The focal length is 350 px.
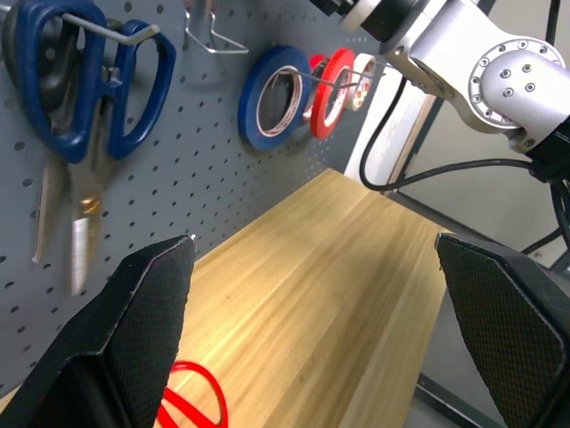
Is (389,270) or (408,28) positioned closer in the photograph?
(408,28)

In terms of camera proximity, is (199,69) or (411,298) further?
(411,298)

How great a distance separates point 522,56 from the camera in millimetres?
220

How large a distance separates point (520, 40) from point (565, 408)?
0.789ft

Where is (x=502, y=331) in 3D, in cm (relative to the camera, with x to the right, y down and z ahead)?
(4.5, 2.4, 7.1)

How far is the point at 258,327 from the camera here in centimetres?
37.3

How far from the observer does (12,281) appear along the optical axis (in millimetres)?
241

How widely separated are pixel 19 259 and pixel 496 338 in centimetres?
27.8

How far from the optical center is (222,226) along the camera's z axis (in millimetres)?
447

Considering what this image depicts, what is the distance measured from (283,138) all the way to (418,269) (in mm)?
275

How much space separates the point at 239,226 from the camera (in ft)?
1.584

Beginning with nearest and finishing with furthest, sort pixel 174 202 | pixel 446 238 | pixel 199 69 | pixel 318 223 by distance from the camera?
pixel 446 238 → pixel 199 69 → pixel 174 202 → pixel 318 223

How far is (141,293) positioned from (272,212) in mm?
474

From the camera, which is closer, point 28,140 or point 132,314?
point 132,314

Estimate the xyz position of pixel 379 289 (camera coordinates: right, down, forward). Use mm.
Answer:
(127, 98, 463)

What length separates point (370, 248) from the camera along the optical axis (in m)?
0.530

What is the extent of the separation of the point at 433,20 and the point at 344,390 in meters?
0.324

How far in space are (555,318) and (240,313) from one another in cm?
34.6

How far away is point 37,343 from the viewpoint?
28.5 centimetres

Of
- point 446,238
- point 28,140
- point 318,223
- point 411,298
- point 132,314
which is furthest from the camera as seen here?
point 318,223

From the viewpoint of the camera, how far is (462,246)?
0.293ft

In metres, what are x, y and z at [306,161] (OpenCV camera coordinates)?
(0.040, -0.093, 0.613)

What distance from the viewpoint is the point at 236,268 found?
42.9cm
